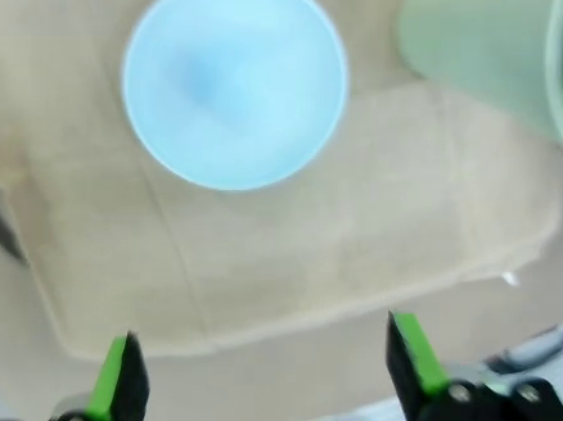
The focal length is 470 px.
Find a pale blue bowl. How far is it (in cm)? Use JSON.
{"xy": [234, 78], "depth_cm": 26.3}
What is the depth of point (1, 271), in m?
0.30
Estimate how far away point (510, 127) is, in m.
0.32
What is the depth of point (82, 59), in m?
0.26
